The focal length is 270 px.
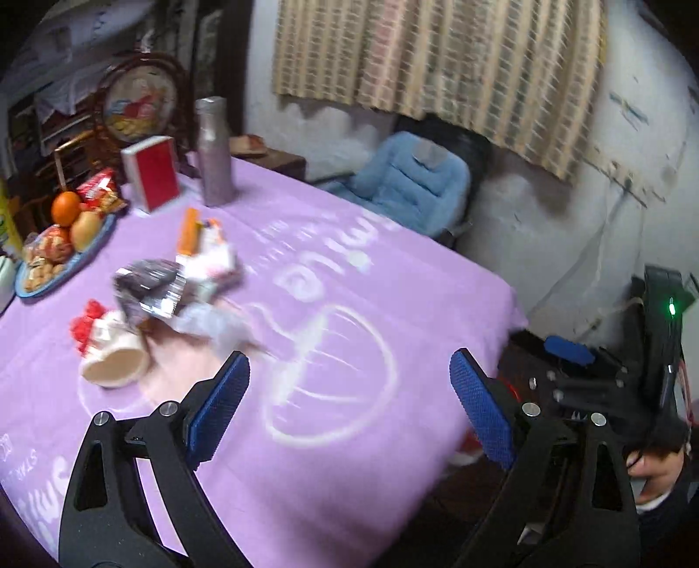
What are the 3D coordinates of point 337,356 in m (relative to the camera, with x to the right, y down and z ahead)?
(-0.013, 0.077, 0.266)

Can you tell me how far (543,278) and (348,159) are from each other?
42.93 inches

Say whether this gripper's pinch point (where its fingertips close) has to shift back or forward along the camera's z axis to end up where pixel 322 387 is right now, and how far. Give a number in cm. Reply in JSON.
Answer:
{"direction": "forward", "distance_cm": 10.8}

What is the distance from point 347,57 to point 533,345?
5.313 ft

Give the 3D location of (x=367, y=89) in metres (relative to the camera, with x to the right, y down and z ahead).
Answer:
(0.063, -0.731, 0.845)

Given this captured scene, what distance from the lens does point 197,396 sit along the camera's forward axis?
0.075m

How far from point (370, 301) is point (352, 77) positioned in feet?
3.357

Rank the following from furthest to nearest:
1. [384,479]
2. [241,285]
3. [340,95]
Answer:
[340,95] > [241,285] > [384,479]

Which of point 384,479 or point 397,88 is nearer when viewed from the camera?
point 384,479

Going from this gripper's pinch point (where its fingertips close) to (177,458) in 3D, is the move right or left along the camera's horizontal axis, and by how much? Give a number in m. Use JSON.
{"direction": "left", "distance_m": 0.044}

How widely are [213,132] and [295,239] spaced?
0.253 meters

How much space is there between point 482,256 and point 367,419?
3.597 ft

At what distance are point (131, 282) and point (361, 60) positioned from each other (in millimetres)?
1125

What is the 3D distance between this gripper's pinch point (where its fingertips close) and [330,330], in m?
0.160

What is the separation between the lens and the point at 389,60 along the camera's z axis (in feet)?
2.392

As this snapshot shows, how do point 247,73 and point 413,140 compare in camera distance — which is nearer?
point 413,140

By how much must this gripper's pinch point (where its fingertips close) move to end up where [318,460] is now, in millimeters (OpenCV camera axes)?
(-27, 115, 56)

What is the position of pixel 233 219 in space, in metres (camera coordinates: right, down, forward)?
(-0.204, -0.105, 0.430)

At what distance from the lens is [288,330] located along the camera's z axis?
282 mm

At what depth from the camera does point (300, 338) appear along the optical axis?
0.277m

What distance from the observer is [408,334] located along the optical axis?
0.958 feet

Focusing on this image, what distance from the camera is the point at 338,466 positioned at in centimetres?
18.4

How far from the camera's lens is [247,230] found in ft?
1.344

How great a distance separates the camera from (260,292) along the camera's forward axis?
0.316 m

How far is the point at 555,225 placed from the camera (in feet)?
2.702

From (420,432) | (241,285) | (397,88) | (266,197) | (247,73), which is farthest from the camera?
(247,73)

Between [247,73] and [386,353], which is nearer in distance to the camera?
[386,353]
